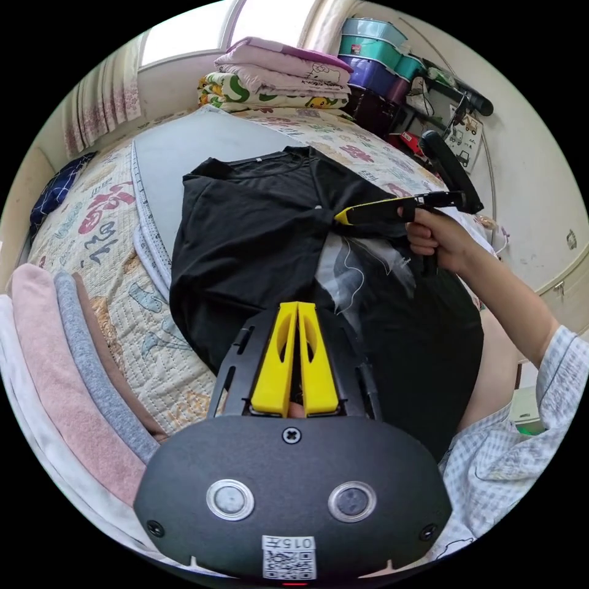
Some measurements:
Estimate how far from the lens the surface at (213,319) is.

173 mm.

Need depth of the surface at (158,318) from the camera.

186 mm.

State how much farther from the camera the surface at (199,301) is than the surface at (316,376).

106 mm.

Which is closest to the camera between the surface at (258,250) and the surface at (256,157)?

The surface at (258,250).

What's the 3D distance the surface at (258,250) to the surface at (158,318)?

165 mm.

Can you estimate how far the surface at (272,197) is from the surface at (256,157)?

176 mm.

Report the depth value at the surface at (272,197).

266 mm.

